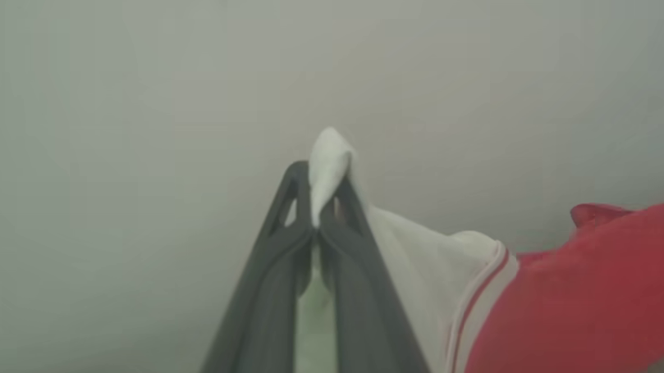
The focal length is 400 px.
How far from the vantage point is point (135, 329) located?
0.473m

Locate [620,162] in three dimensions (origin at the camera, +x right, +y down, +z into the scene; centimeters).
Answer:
(38.2, -3.1, 52.2)

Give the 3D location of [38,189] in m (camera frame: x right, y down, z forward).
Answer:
(-0.277, 0.003, 0.375)

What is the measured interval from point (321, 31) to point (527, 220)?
0.366 m

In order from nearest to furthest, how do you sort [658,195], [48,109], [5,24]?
[5,24] < [48,109] < [658,195]

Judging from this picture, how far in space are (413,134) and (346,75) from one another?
102 millimetres

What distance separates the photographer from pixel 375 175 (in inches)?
17.52

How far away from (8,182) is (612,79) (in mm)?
652

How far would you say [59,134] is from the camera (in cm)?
35.5

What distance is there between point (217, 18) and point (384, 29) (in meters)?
0.154

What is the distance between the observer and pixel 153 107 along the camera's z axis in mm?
362

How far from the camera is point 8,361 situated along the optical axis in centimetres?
46.0

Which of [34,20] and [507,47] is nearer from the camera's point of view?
[34,20]

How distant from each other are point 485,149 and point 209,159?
306mm

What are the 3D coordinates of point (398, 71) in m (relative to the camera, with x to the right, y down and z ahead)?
(0.067, -0.116, 0.395)

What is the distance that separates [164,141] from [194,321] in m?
0.226

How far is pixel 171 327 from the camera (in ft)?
1.577

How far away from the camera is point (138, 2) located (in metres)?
0.318

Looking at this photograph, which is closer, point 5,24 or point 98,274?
point 5,24

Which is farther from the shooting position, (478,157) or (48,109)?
(478,157)

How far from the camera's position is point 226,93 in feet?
1.213

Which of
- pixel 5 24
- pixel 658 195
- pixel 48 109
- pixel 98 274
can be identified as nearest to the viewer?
pixel 5 24

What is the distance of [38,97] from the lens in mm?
337
